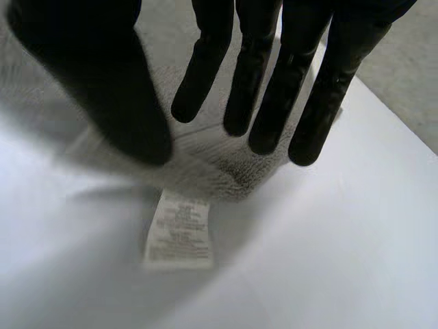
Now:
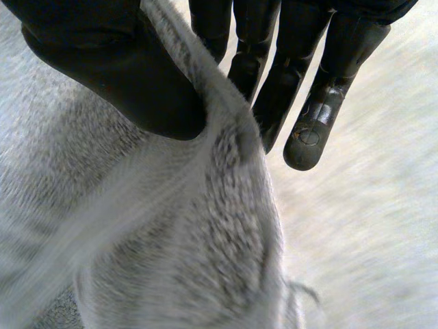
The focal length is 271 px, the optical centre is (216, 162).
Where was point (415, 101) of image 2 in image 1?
out of view
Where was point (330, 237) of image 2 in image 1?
out of view
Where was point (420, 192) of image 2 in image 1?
out of view
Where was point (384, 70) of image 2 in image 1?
out of view
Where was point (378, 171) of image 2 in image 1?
out of view
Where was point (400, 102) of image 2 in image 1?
out of view
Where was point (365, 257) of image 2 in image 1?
out of view
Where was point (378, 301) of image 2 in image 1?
out of view
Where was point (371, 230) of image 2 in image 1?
out of view
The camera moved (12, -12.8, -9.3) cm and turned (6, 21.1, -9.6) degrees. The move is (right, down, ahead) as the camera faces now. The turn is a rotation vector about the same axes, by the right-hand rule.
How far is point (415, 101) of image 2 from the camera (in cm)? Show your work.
In image 1: out of view, so can't triangulate
Estimated depth ≈ 53.9 cm
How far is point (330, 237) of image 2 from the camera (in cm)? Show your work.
In image 1: out of view, so can't triangulate
Estimated depth ≈ 64.3 cm
